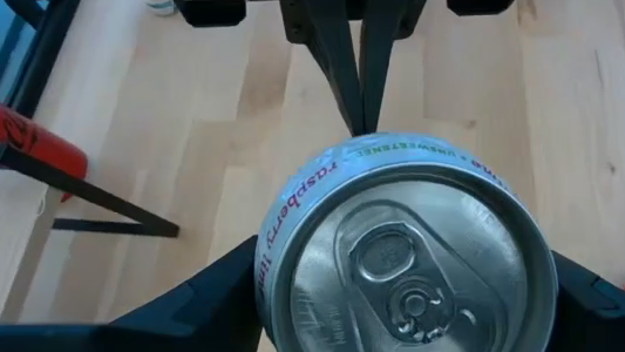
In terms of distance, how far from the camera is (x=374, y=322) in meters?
0.079

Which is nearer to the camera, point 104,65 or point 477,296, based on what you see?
point 477,296

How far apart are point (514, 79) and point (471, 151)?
91 mm

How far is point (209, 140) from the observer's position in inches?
15.33

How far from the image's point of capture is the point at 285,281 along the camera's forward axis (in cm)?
8.0

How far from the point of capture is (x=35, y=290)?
0.355m

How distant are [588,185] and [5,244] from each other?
1.365 ft

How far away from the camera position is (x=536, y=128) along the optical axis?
0.339 meters

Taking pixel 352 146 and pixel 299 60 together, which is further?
pixel 299 60

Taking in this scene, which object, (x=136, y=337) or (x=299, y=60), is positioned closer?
(x=136, y=337)

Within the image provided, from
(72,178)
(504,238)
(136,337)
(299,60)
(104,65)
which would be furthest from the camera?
(104,65)

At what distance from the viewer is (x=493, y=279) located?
0.077 meters

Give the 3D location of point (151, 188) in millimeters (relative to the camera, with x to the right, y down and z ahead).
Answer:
(-157, 12, 378)

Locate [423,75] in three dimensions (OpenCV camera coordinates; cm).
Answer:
(11.2, -10.1, 37.9)

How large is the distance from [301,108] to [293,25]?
19.4 cm

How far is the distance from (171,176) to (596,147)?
1.296ft

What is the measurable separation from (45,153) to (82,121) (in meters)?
0.107

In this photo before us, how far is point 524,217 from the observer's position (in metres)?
0.075

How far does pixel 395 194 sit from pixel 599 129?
35.0 centimetres

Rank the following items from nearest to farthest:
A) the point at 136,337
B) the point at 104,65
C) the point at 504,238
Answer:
1. the point at 136,337
2. the point at 504,238
3. the point at 104,65

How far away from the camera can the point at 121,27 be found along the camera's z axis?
0.469m

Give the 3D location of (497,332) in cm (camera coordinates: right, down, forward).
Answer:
(3.8, 3.2, 7.6)

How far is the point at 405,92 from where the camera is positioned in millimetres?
375
